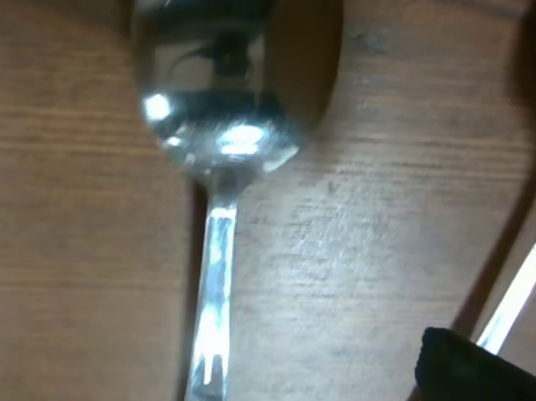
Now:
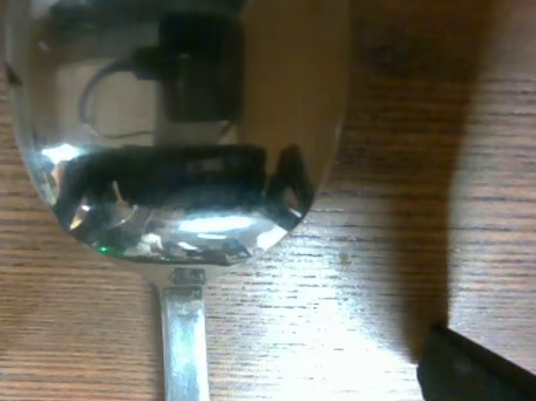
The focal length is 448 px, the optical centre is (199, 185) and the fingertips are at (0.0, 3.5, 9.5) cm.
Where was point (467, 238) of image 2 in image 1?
[414, 173]
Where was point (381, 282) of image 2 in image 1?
[355, 205]
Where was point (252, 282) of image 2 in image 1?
[265, 204]
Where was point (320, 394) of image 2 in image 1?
[308, 298]
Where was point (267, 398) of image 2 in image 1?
[269, 303]
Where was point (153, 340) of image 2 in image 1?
[189, 252]
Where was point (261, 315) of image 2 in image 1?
[270, 230]
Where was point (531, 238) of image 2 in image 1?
[455, 174]
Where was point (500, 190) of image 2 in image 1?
[435, 138]
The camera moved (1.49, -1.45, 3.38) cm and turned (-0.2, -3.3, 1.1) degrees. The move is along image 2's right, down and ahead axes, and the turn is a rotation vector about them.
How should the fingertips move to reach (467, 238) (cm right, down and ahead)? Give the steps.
Match in image 1: (414, 173)
Lens distortion: small
Corrected for the turn = (414, 173) rotated by (0.2, 3.3, -1.1) degrees = (446, 167)
Disparity in y = 167 − 238 = -71 px
Pixels from centre = 167 − 185 = -18 px
Depth = (focal length × move down − pixels from centre × move ahead) / disparity = (448 × (-1.45) − (-18) × 3.38) / (-71) = (-649.6 − (-60.84)) / (-71) = -588.76 / (-71) = 8.3 cm
Right of the camera = (x − centre x) × depth / focal length = (467 − 199) × 8.3 / 448 = 5.0 cm
Down from the camera = (y − centre y) × depth / focal length = (238 − 185) × 8.3 / 448 = 1.0 cm
Offset = (right, down, depth) − fingertips = (5.0, 1.0, 8.3) − (0.0, 3.5, 9.5) = (5.0, -2.5, -1.2) cm
Would the fingertips close on that exact spot? no
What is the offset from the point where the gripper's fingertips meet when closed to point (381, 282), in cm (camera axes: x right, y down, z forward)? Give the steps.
Match in image 1: (355, 205)
Lens distortion: small
Corrected for the turn = (355, 205) rotated by (0.2, 3.3, -1.1) degrees = (385, 201)
Disparity in y = 201 − 282 = -81 px
Pixels from centre = 201 − 185 = 16 px
Depth = (focal length × move down − pixels from centre × move ahead) / disparity = (448 × (-1.45) − 16 × 3.38) / (-81) = (-649.6 − 54.08) / (-81) = -703.68 / (-81) = 8.7 cm
Right of the camera = (x − centre x) × depth / focal length = (381 − 199) × 8.7 / 448 = 3.5 cm
Down from the camera = (y − centre y) × depth / focal length = (282 − 185) × 8.7 / 448 = 1.9 cm
Offset = (right, down, depth) − fingertips = (3.5, 1.9, 8.7) − (0.0, 3.5, 9.5) = (3.5, -1.6, -0.8) cm
Would the fingertips close on that exact spot? maybe
